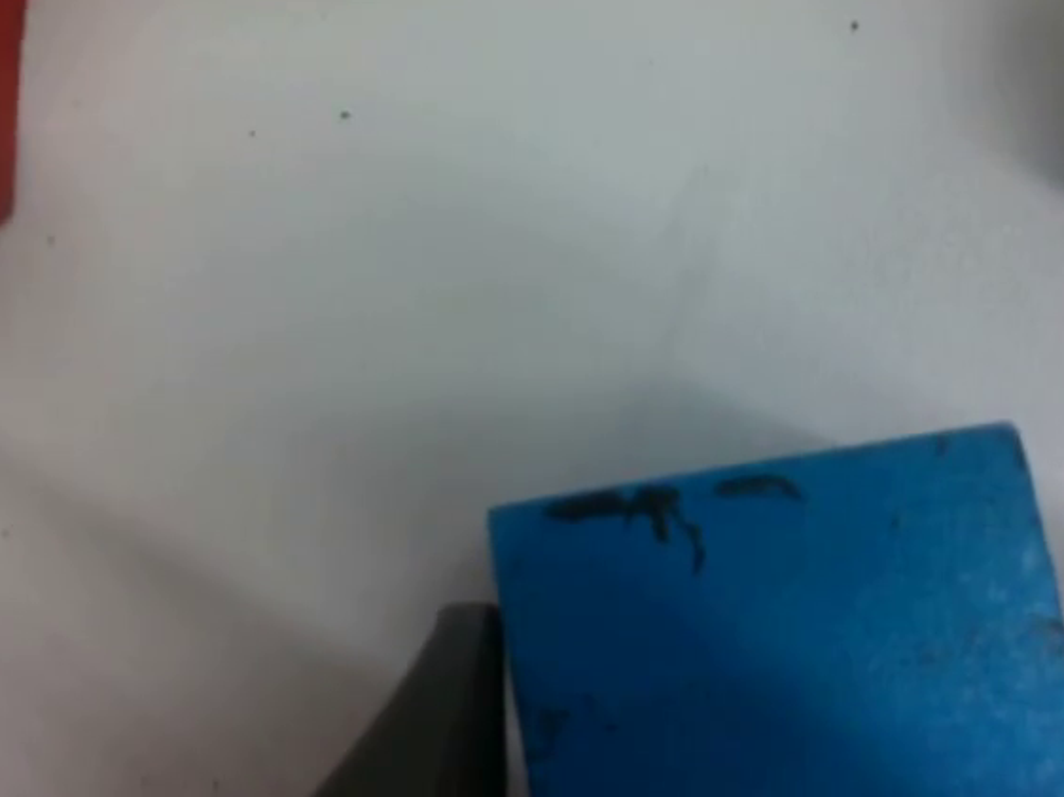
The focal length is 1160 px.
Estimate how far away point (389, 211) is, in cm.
16.0
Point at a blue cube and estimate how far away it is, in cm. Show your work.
Pixel: (784, 627)
Edges: (516, 697), (1060, 607)
Size in pixels = sqrt((1060 - 516)^2 + (697 - 607)^2) = 551 px
Actual size ≈ 4.8 cm
Distance from the camera = focal length * actual size / size in pixels = 1160 * 4.8 / 551 = 10.1 cm
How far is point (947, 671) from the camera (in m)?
0.101
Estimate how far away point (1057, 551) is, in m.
0.150
